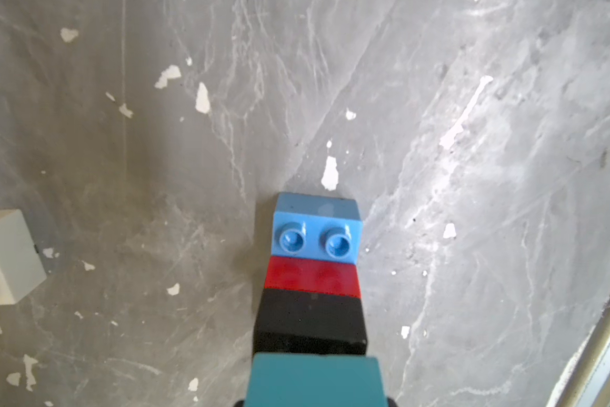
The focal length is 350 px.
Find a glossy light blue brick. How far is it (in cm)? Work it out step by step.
Position in the image: (318, 224)
Opposite edges: (273, 223), (361, 232)
Size in the image = √((361 − 273)² + (232 − 223)²) = 88 px
Physical size ≈ 3.1 cm
Distance from the camera = focal length × physical size / size in the image = 350 × 3.1 / 88 = 12.3 cm
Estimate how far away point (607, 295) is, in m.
0.153
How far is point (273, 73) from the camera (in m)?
0.123
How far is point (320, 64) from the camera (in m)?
0.122
